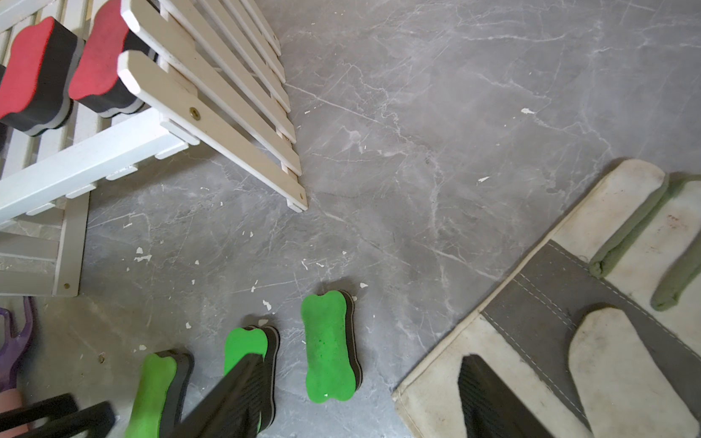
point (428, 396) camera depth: 20.4 centimeters.
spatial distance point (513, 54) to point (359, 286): 24.2 centimeters.
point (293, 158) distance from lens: 27.8 centimeters.
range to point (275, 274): 26.8 centimeters.
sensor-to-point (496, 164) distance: 23.6 centimeters.
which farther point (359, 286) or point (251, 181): Point (251, 181).
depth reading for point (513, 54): 25.5 centimeters.
